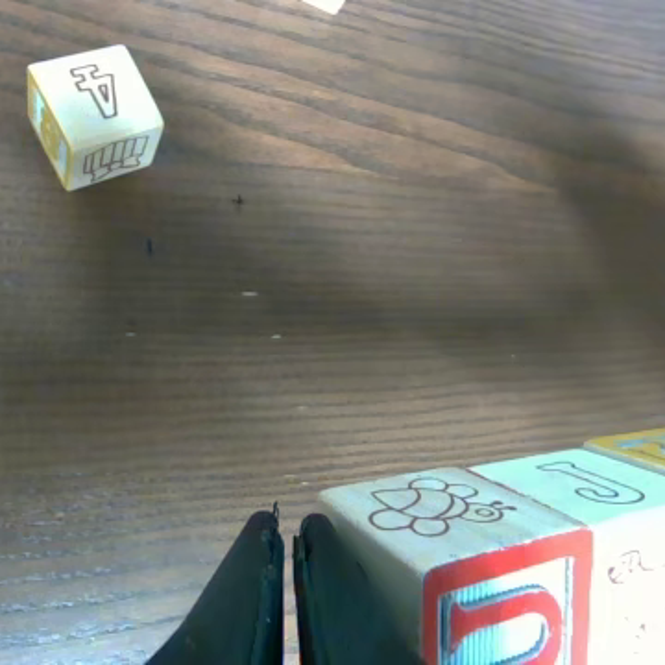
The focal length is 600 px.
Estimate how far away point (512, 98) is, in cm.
28.9
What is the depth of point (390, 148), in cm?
25.3
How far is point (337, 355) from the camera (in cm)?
22.1
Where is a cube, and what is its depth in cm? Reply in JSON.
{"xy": [96, 120], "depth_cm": 17.5}
